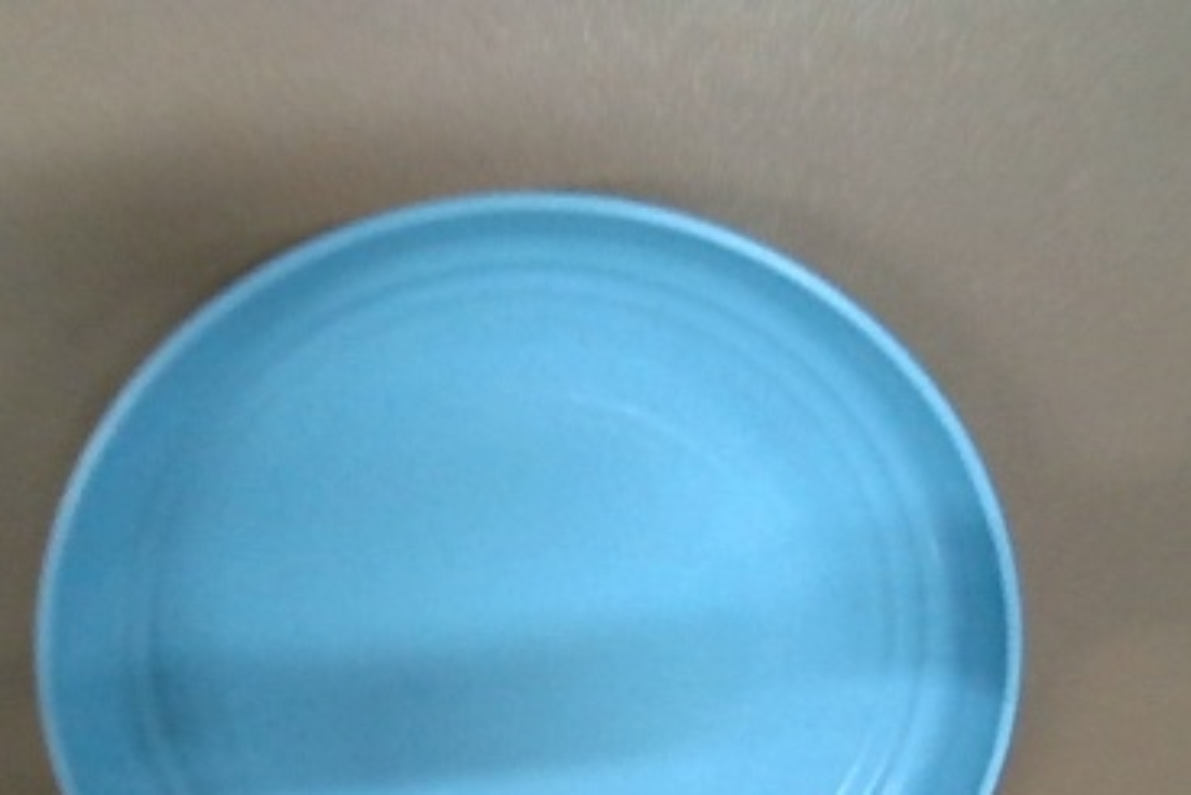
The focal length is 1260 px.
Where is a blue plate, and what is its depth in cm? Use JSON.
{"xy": [546, 511], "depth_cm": 26.1}
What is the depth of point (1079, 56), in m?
0.240
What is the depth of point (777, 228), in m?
0.249
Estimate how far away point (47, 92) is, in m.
0.236
